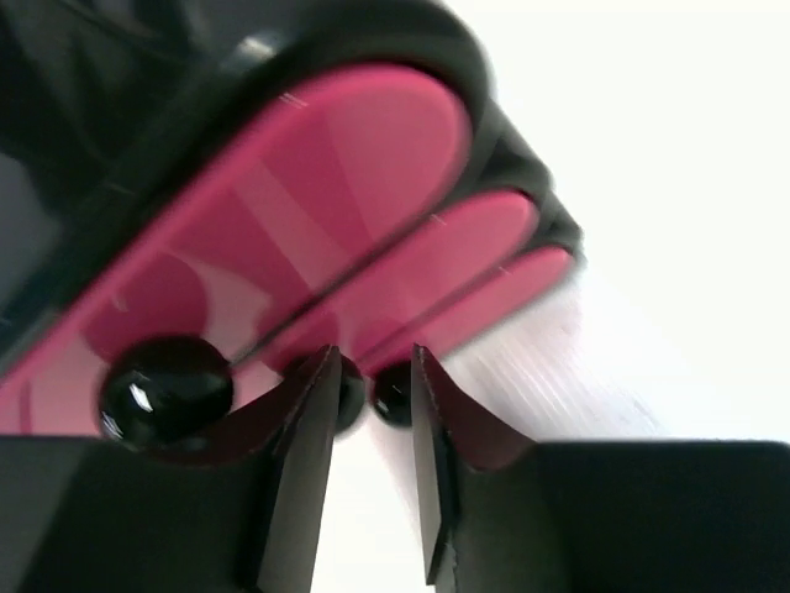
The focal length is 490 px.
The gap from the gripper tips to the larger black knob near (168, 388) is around 6.2 cm.
